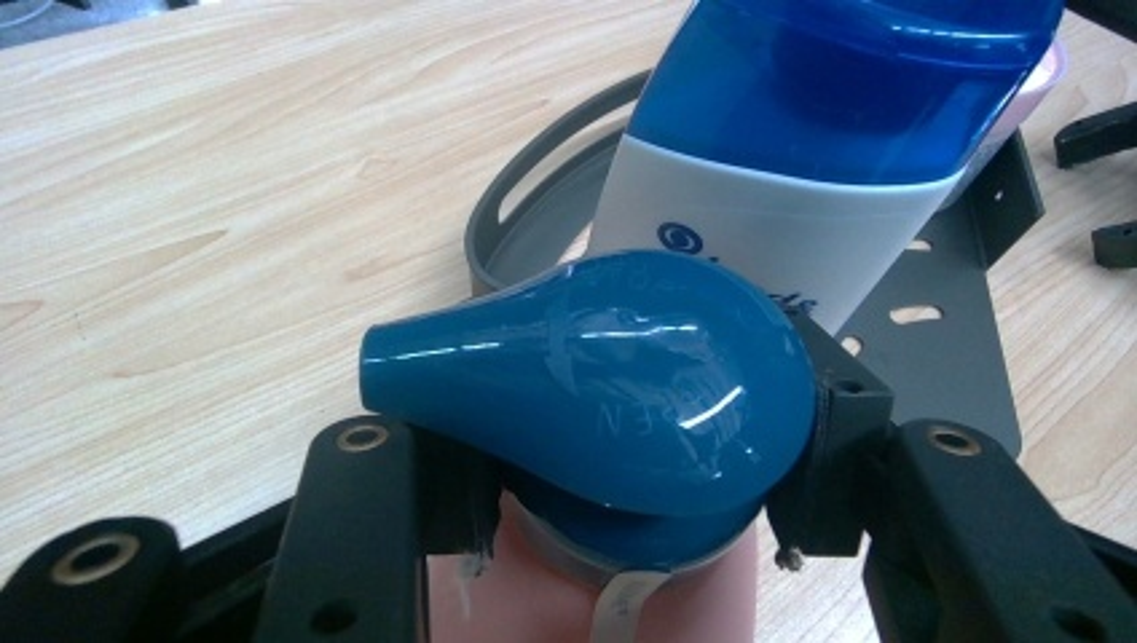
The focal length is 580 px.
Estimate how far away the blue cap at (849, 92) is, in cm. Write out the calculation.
True size ≈ 5.2 cm
Edges: (644, 92), (1012, 92)
Size in pixels = 1012 - 644 = 368 px
Distance from the camera = focal length × true size / size in pixels = 580 × 5.2 / 368 = 8.2 cm
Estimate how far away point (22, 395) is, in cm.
21.0
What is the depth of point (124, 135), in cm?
28.9
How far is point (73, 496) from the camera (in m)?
0.191
